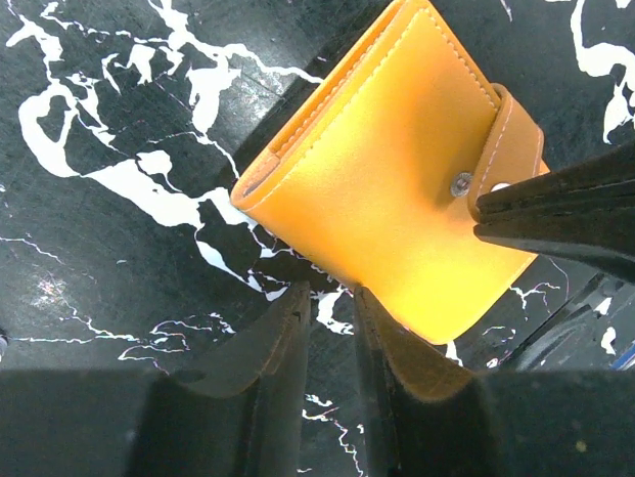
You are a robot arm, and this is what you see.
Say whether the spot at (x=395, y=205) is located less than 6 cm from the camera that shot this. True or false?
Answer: False
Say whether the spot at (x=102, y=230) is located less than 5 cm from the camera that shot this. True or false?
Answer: False
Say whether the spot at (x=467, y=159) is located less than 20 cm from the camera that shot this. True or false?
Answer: True
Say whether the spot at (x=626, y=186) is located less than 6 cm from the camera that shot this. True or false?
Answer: False
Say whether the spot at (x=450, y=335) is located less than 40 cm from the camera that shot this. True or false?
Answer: True
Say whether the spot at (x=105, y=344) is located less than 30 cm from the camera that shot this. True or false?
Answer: True
